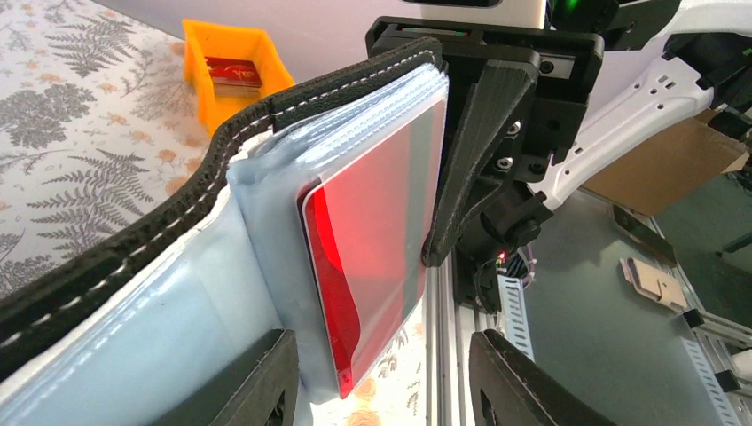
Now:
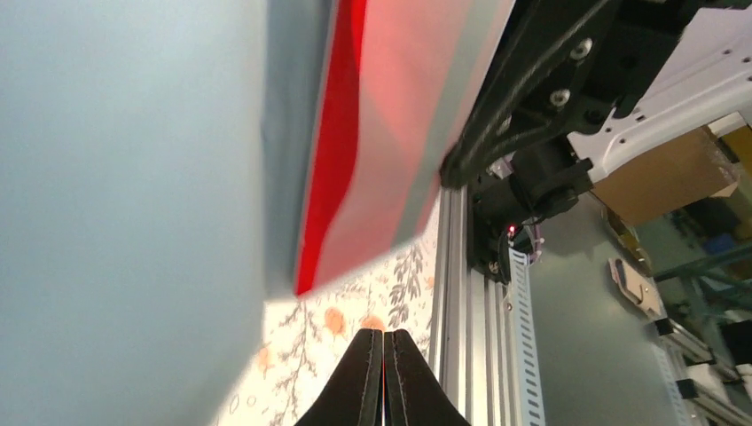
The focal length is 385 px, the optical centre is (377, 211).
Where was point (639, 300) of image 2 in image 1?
[658, 296]
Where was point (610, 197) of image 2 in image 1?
[616, 193]
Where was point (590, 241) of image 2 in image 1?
[596, 246]
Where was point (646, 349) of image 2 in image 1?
[674, 345]
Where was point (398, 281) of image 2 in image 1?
hidden
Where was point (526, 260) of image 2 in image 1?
[519, 284]
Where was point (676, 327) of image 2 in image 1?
[707, 317]
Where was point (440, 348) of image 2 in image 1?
[432, 388]
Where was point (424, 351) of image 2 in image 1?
[415, 393]
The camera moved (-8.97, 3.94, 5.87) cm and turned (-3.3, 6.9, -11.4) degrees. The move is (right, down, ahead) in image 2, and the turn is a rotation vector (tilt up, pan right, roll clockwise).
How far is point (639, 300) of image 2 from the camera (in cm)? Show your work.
Match in image 1: (658, 296)
Lens distortion: small
Corrected for the turn = (658, 296) rotated by (3.3, -6.9, 11.4) degrees = (572, 313)
Disparity in x = 572 - 639 = -67 px
Pixels from centre = 572 - 377 = 195 px
Depth = (focal length * move right - pixels from centre * move ahead) / disparity = (385 * (-8.97) - 195 * 5.87) / (-67) = (-3453.45 - 1144.65) / (-67) = -4598.1 / (-67) = 68.6 cm
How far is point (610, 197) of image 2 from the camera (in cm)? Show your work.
Match in image 1: (616, 193)
Lens distortion: small
Corrected for the turn = (616, 193) rotated by (3.3, -6.9, 11.4) degrees = (557, 213)
Disparity in x = 557 - 610 = -53 px
Pixels from centre = 557 - 377 = 180 px
Depth = (focal length * move right - pixels from centre * move ahead) / disparity = (385 * (-8.97) - 180 * 5.87) / (-53) = (-3453.45 - 1056.6) / (-53) = -4510.05 / (-53) = 85.1 cm
